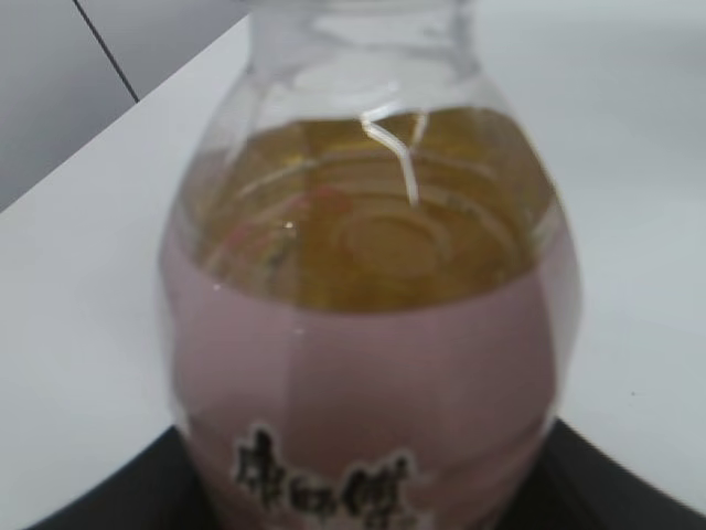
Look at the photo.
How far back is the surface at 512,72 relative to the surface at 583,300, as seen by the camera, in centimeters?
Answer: The surface at 512,72 sits 12.1 cm further back.
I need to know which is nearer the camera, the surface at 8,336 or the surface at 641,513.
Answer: I'd say the surface at 641,513.
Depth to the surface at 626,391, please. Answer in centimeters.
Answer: About 21.4 cm from the camera.
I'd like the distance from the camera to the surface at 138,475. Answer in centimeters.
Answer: It's roughly 7.8 cm from the lens.
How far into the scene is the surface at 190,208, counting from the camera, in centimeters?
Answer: The camera is 36.8 cm from the surface at 190,208.
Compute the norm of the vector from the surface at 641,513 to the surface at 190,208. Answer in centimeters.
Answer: Roughly 33.9 cm.
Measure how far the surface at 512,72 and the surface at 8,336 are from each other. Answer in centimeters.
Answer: Approximately 35.3 cm.
